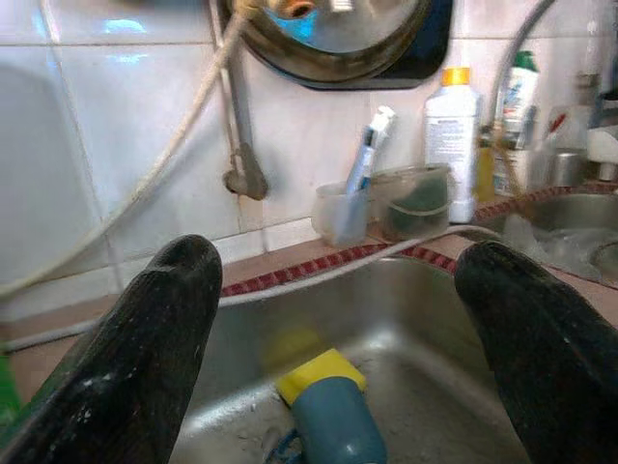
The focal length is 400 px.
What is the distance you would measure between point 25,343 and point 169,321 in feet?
1.31

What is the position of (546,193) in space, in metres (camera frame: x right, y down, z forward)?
(0.447, -0.070, 0.741)

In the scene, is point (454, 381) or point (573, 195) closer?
point (454, 381)

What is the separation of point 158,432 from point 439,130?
58.2cm

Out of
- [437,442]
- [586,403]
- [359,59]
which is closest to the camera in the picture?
[586,403]

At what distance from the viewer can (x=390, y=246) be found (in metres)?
0.53

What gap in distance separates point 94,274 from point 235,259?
0.17m

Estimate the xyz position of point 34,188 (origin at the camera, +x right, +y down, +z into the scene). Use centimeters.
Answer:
(-28.7, -4.4, 39.9)

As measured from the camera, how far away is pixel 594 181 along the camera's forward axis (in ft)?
2.55

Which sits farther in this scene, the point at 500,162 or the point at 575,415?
the point at 500,162

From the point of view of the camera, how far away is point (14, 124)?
380 mm

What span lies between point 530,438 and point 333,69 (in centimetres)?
47.1

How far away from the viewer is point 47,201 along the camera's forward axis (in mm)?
407

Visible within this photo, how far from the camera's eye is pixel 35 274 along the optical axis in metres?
0.41

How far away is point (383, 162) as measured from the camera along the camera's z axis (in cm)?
62.1

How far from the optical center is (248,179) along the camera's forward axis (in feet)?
1.44

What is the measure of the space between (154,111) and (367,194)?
0.940ft

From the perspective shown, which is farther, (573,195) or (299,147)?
(573,195)

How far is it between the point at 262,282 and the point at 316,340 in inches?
4.47

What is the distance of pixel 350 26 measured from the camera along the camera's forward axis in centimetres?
44.5

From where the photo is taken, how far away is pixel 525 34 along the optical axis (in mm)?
618

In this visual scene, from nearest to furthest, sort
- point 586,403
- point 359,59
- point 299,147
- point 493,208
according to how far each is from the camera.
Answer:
1. point 586,403
2. point 359,59
3. point 299,147
4. point 493,208

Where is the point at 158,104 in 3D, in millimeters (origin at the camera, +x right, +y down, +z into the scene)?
(-173, -142, 438)
